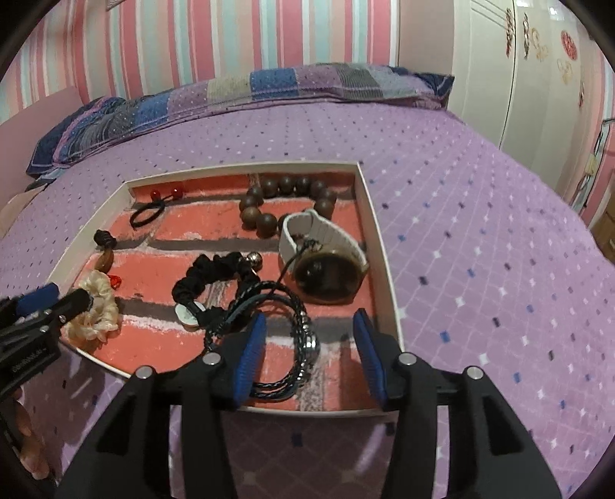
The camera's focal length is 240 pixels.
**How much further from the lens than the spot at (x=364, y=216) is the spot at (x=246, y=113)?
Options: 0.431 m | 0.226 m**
0.431 m

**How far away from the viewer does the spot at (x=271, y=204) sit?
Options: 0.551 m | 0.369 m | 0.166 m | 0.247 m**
0.247 m

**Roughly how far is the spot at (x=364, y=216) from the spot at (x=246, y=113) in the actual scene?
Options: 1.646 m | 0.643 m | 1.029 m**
0.643 m

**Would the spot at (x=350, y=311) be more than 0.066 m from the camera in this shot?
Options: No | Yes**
Yes

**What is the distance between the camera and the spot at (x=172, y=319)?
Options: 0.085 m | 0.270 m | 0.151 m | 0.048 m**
0.151 m

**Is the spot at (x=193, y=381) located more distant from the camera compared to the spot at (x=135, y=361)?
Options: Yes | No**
No

